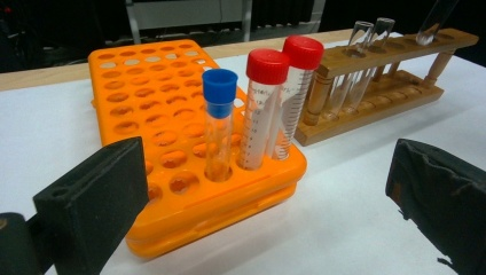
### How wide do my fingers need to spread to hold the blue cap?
15 mm wide.

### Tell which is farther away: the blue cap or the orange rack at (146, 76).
Probably the orange rack.

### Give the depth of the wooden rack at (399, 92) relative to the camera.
Close to 325 mm.

